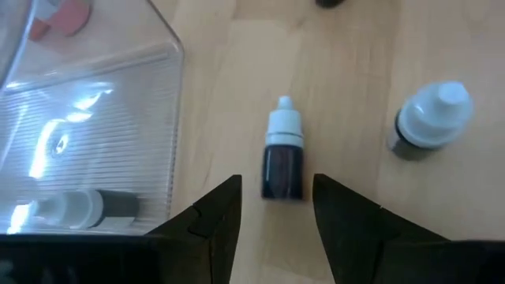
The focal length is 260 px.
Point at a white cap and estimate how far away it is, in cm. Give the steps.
Position in the image: (285, 134)
Edge pixels: (269, 120), (300, 122)
Size in pixels = √((300 − 269)² + (122 − 120)²) = 31 px
True size ≈ 1.4 cm
Distance = focal length × true size ÷ size in pixels = 260 × 1.4 ÷ 31 = 11.7 cm
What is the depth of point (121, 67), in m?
0.186
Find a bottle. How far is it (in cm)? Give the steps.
Position in the image: (282, 157)
Edge pixels: (265, 147), (302, 148)
Size in pixels = √((302 − 265)² + (148 − 147)²) = 37 px
True size ≈ 1.6 cm
Distance = focal length × true size ÷ size in pixels = 260 × 1.6 ÷ 37 = 11.2 cm
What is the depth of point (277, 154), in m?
0.109
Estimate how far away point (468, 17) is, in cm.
11.4
